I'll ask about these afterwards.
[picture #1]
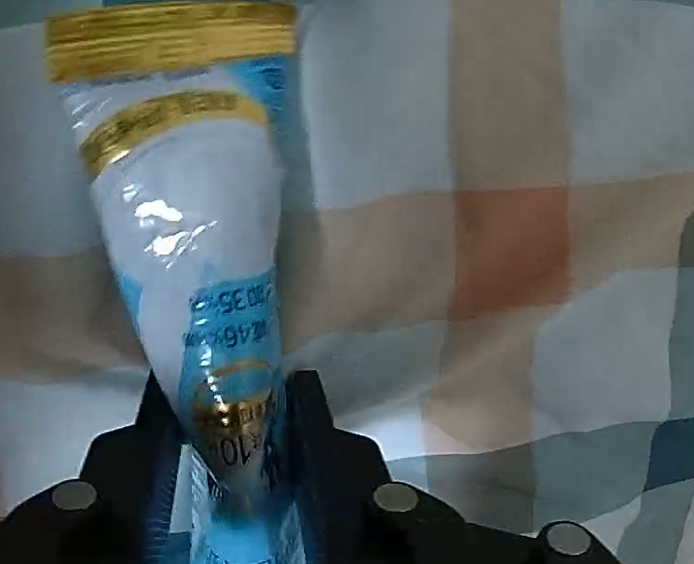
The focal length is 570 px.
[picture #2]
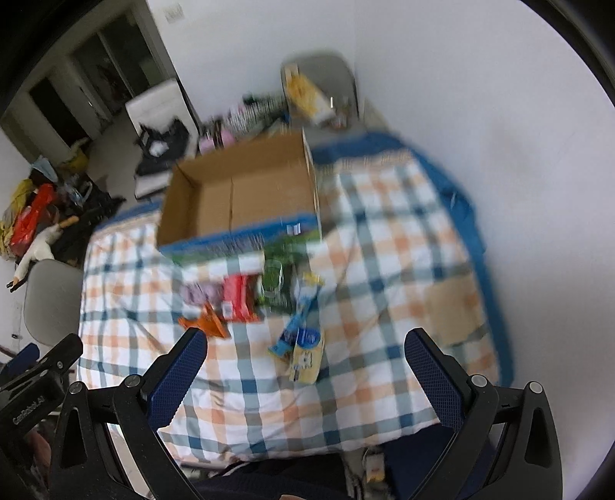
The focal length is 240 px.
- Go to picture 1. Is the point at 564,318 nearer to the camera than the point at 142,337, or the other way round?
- The point at 142,337
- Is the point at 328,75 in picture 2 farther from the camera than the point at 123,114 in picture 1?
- Yes
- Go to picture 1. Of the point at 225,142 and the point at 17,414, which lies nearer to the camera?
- The point at 225,142
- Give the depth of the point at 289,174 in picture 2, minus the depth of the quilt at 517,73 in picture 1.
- 48.4 cm
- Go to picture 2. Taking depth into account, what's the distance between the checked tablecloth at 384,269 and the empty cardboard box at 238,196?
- 40.5 cm
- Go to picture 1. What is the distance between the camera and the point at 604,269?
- 13.4 cm
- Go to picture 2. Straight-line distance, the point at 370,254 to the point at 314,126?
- 98.6 cm
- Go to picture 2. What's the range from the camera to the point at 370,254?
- 49.8 cm
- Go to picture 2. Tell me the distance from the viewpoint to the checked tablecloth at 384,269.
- 48.6 cm
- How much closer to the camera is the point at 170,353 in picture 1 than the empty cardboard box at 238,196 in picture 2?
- 49.6 cm
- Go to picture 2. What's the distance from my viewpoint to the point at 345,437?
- 36.1 cm
